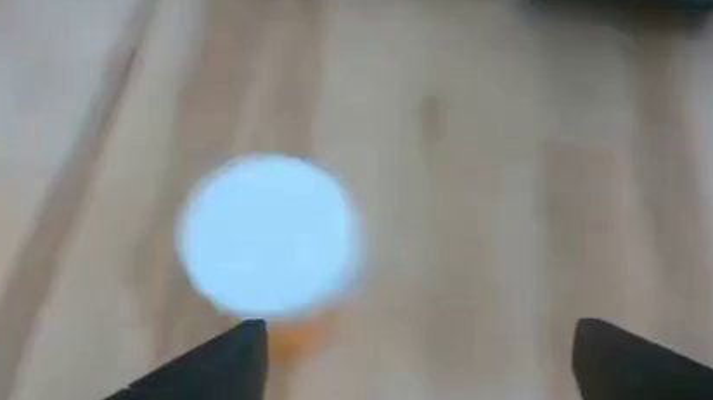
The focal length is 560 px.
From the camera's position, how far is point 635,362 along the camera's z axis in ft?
0.264

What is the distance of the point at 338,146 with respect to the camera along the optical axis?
9.46 inches

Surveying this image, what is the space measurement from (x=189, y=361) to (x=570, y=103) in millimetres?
228

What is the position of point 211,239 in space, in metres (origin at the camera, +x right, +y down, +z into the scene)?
(-0.037, 0.010, 0.142)

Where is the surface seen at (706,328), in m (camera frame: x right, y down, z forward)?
(0.138, 0.050, 0.210)

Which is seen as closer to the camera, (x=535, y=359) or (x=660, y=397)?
(x=660, y=397)

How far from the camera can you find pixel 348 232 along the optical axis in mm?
145

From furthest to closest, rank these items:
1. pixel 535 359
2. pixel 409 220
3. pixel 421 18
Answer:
pixel 421 18 → pixel 409 220 → pixel 535 359

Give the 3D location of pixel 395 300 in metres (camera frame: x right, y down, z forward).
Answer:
(0.015, 0.038, 0.208)

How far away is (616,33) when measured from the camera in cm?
28.5

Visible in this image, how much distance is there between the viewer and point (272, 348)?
0.195m

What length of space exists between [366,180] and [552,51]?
121mm

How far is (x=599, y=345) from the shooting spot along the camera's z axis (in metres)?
0.091

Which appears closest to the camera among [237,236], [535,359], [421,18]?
[237,236]

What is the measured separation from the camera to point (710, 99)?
0.880 feet

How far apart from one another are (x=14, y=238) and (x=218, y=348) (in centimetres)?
16.3

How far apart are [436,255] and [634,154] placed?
107 millimetres

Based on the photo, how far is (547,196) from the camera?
23.5 cm

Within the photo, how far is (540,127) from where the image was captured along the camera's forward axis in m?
0.253

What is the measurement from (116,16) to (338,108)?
114 millimetres

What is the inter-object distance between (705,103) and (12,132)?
31.2cm

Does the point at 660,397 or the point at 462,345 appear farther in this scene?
the point at 462,345

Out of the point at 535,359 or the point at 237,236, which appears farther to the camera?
the point at 535,359
